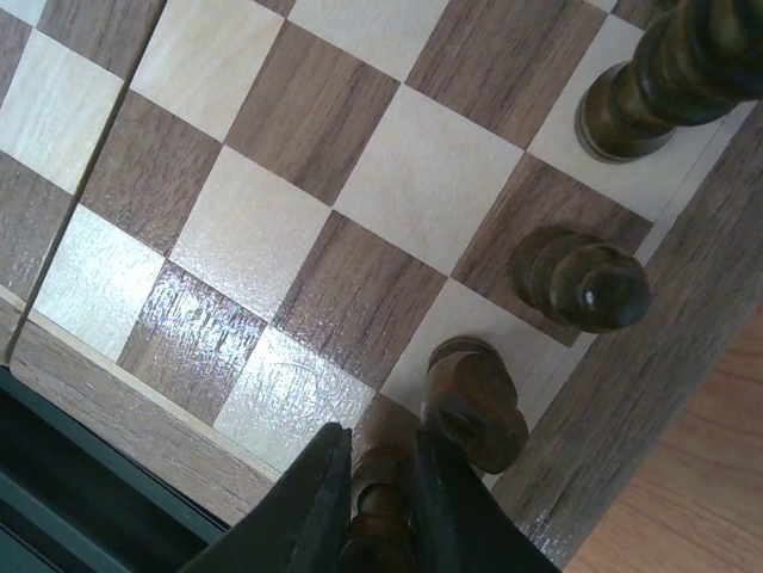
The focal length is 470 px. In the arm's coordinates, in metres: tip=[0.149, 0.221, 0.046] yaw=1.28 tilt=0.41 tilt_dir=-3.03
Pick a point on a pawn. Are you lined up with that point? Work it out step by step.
Pawn: pixel (587, 285)
Where the gripper would land: (396, 430)
Gap right in the image ≈ 0.031 m
Gap up in the image ≈ 0.037 m
Image right, in the arm's axes = (cos(yaw), sin(yaw)) = (cos(1.28), sin(1.28)) = (0.287, 0.958)
Image up, in the arm's axes = (-sin(yaw), cos(yaw)) = (-0.958, 0.287)
Move = gap right × image right + gap up × image up = 0.031 × (0.287, 0.958) + 0.037 × (-0.958, 0.287) = (-0.027, 0.040) m
Target = tip + move = (0.149, 0.221) + (-0.027, 0.040) = (0.122, 0.261) m
Length of the move = √((-0.027)² + 0.040²) = 0.048 m
Lined up (within 0.02 m)? 0.048 ≥ 0.02, so no
